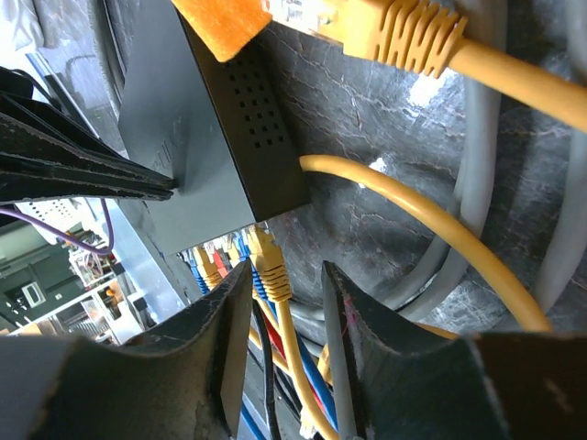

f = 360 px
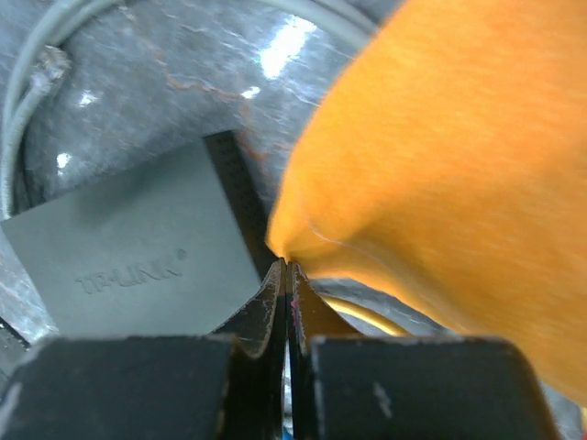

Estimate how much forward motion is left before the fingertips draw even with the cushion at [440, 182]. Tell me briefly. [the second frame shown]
That'd be 9 millimetres.
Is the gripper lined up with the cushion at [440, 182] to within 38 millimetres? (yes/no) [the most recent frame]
no
